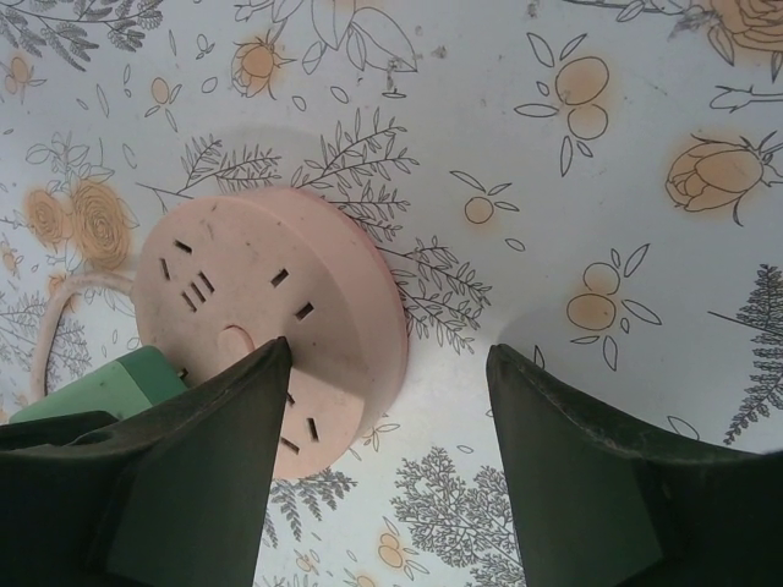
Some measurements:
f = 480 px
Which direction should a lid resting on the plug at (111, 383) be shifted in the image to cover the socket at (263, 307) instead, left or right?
right
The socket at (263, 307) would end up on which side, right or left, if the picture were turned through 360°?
left
